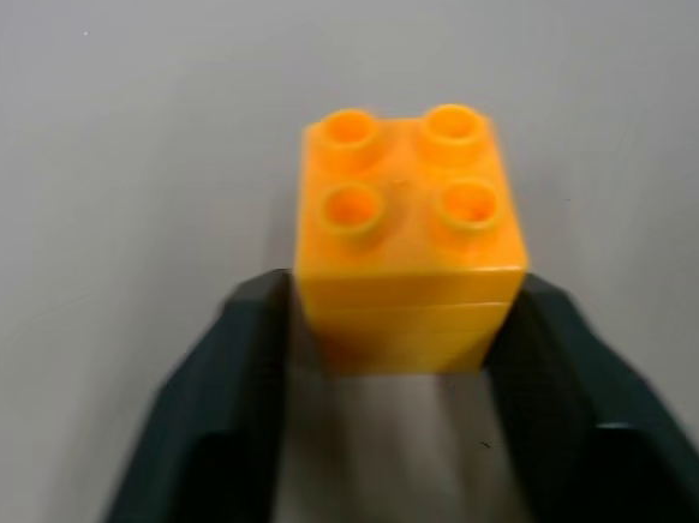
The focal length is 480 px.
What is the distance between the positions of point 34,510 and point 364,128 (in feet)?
0.30

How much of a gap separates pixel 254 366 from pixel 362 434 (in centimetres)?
3.0

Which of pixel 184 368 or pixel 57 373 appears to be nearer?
pixel 184 368

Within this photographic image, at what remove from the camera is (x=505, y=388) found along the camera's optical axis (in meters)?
0.08

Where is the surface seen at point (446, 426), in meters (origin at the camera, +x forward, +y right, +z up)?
(0.088, 0.018, -0.031)

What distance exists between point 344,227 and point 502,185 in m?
0.03

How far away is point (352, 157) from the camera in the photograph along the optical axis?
0.08 m

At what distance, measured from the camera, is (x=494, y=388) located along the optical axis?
0.281 feet

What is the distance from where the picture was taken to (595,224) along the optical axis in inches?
4.16

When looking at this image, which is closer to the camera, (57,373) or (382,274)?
(382,274)

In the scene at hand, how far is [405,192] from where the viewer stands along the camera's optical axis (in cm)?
7.6

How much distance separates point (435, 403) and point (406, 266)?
1.32 inches

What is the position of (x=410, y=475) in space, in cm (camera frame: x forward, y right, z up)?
(8.4, 1.1, -3.8)

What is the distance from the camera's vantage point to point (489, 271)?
0.07m

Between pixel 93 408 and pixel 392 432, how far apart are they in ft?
0.20

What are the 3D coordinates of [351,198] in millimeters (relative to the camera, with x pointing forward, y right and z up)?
(73, 0, 10)

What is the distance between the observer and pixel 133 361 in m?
0.10

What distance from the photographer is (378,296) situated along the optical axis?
0.07 m

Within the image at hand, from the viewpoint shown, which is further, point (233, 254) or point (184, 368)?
point (233, 254)

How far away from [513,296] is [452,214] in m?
0.02

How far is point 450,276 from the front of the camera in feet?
0.23
